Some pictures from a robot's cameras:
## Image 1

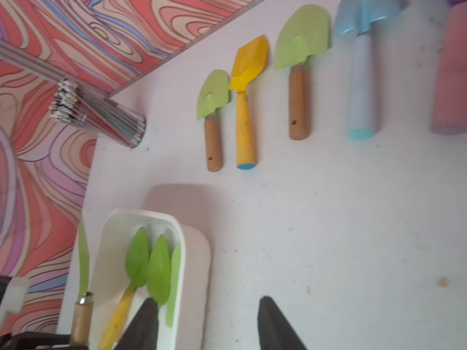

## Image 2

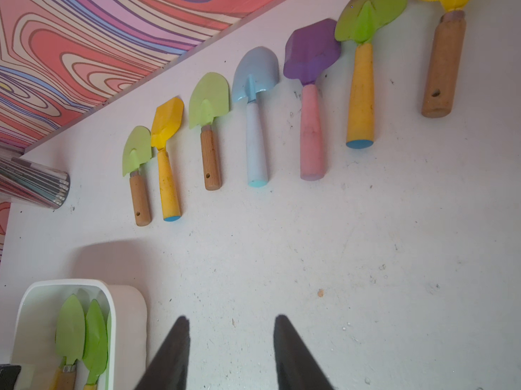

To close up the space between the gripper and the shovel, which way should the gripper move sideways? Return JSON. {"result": "right"}
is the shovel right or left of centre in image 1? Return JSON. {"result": "right"}
